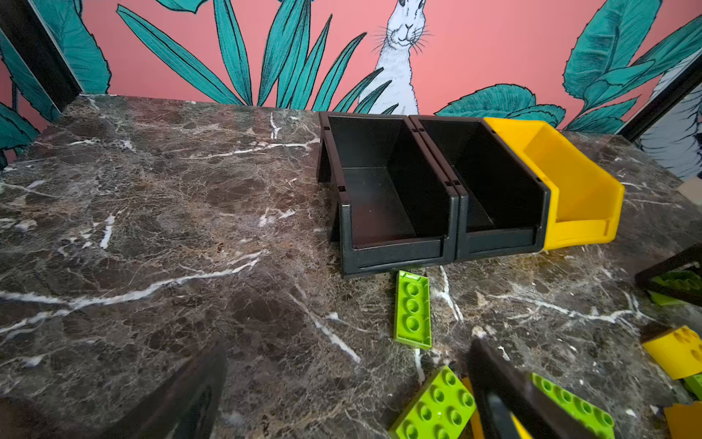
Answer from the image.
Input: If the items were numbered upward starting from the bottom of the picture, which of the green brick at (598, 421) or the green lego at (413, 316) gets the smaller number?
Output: the green brick
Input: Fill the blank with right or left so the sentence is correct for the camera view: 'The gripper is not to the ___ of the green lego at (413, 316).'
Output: right
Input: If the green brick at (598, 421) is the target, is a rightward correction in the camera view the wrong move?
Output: no
